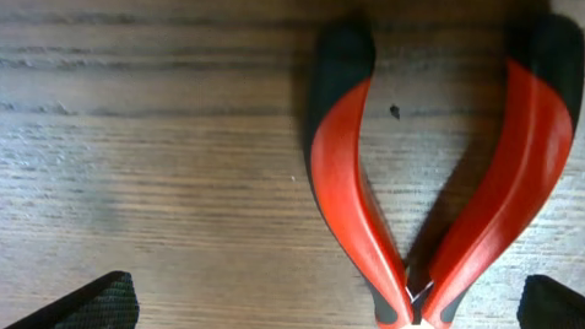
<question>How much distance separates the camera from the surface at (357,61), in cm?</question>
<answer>About 6.5 cm</answer>
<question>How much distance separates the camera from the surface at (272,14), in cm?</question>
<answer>About 7.4 cm</answer>
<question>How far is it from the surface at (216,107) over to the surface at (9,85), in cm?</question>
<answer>About 4.5 cm</answer>
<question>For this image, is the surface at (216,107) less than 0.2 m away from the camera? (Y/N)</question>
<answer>Y</answer>
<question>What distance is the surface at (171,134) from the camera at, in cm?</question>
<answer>About 9.2 cm</answer>
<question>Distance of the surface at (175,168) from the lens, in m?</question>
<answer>About 0.098 m</answer>
